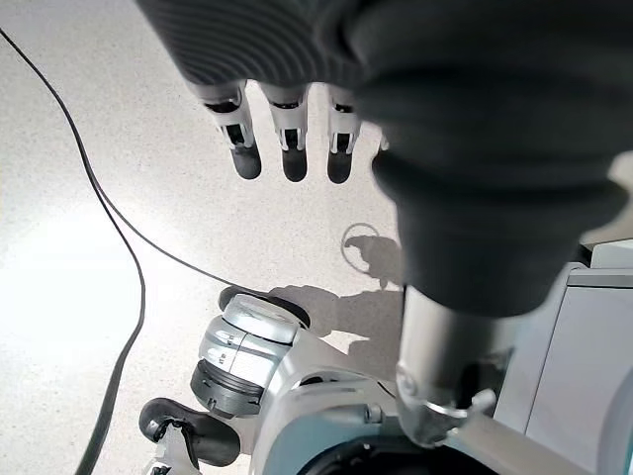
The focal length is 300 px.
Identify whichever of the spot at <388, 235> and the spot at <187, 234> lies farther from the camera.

The spot at <388, 235> is deeper.

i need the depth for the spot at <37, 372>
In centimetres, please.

It's roughly 53.4 cm from the lens.

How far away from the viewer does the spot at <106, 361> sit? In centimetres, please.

About 56.4 cm.

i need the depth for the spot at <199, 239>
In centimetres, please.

It's about 62.9 cm away.

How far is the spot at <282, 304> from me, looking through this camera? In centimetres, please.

The camera is 65.4 cm from the spot at <282, 304>.

